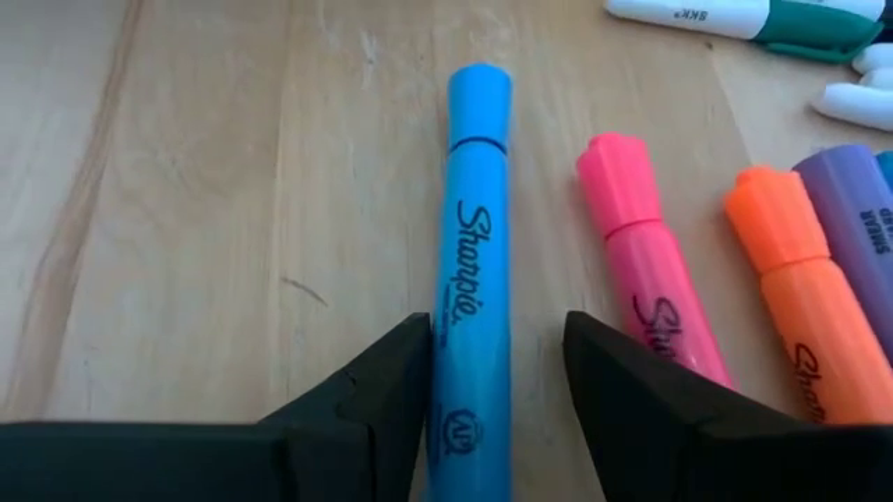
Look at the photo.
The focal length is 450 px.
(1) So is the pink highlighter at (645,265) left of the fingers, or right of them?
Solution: right
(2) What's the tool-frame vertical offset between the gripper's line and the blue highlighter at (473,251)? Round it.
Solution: up: 0.02 m
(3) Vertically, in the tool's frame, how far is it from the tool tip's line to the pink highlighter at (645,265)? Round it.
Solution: up: 0.02 m
